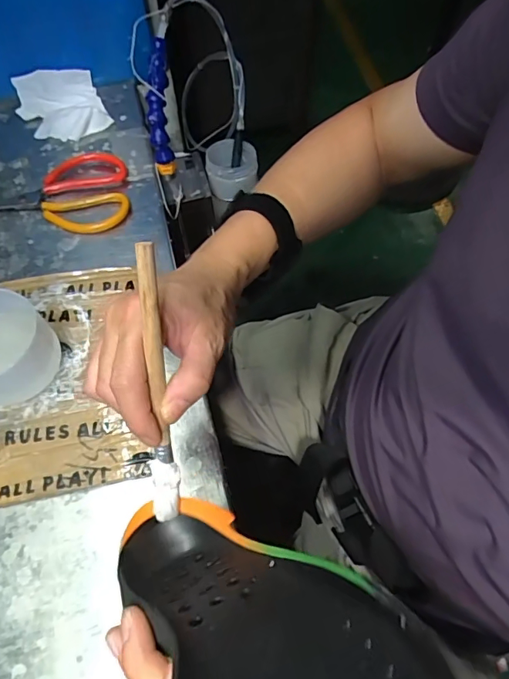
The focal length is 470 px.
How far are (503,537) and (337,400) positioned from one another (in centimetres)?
19.8

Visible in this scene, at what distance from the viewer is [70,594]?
0.392 m

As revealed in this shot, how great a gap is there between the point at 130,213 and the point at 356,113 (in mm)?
293

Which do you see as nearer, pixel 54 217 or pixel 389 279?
pixel 54 217

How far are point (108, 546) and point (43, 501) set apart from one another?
7.3 cm

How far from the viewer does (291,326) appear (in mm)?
612

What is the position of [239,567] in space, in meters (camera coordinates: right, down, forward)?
(-0.009, 0.132, 0.273)

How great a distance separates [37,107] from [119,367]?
1.801 ft

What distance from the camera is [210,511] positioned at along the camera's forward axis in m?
0.311

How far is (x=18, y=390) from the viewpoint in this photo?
1.425 feet

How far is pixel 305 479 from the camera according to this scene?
0.463m

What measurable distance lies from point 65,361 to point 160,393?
23.6 cm

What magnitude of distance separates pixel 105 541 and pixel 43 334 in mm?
188

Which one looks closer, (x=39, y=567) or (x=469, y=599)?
(x=469, y=599)

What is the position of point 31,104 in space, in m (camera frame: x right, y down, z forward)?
(-0.305, -0.321, 0.645)

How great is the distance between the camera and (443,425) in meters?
0.310

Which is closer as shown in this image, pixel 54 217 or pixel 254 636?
pixel 254 636

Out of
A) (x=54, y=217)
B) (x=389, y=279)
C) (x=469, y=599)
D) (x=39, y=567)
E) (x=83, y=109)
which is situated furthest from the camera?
(x=389, y=279)

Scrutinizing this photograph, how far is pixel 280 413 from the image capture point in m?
0.588

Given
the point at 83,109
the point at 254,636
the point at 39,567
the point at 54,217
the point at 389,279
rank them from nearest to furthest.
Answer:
the point at 254,636 < the point at 39,567 < the point at 54,217 < the point at 83,109 < the point at 389,279

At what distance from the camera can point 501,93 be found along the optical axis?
0.274 m

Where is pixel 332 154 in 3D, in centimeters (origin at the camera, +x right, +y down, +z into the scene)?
(6.6, -15.6, 39.9)

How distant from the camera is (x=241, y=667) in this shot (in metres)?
0.198
